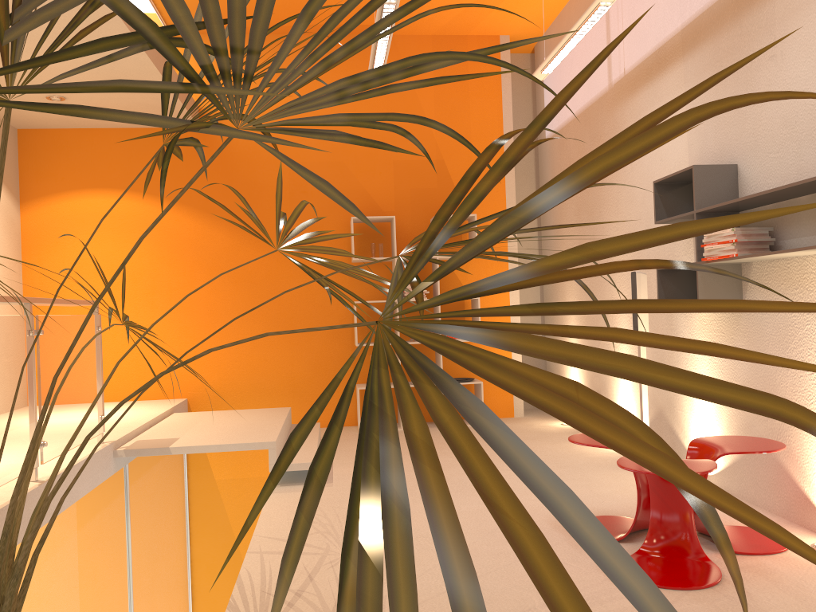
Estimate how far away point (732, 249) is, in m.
3.60
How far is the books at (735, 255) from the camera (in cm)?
360.3
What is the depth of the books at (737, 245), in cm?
360.4
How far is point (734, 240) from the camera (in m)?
3.60
